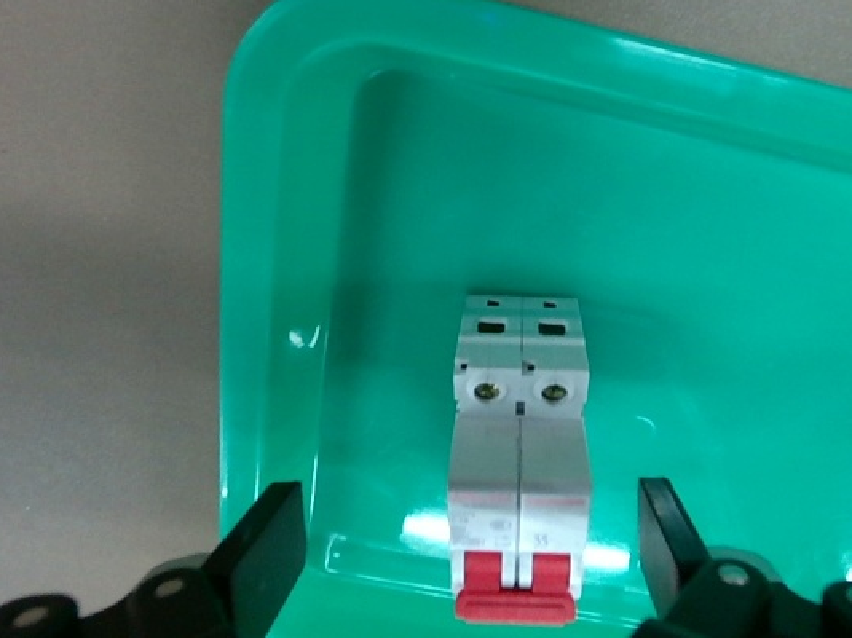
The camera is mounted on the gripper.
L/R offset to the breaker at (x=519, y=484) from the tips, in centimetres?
Estimate: 1.3 centimetres right.
